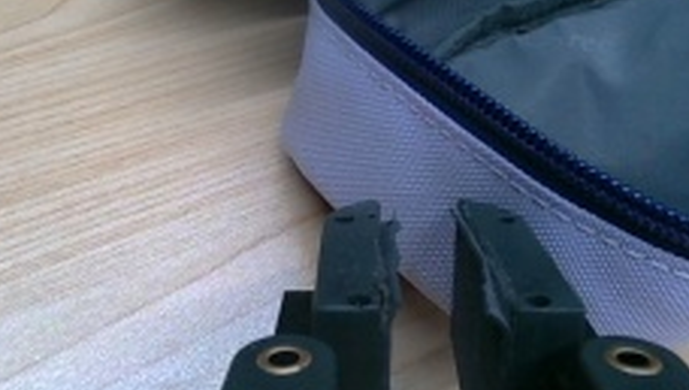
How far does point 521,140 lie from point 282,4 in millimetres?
122

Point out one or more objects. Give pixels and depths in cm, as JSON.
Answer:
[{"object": "pouch wall", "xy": [424, 176], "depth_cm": 10.9}]

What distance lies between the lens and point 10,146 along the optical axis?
0.147 meters

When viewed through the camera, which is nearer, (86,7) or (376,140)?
(376,140)

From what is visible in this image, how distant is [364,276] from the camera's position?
8.1 centimetres

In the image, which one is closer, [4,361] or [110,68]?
[4,361]

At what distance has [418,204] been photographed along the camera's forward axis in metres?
0.112

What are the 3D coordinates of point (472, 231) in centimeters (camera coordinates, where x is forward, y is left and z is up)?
(9.2, -1.8, -0.5)

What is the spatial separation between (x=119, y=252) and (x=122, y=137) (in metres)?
0.032

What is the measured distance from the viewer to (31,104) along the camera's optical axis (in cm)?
15.6

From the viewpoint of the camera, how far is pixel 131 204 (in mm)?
143

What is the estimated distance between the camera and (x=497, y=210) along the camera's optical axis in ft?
0.315

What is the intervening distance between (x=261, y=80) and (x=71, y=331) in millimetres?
82

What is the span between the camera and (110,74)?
0.167m

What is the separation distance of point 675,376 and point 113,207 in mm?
114

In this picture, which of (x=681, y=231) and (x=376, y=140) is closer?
(x=681, y=231)

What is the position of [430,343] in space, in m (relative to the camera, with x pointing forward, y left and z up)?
(0.122, -0.016, -0.028)

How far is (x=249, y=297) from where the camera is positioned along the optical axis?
133 mm
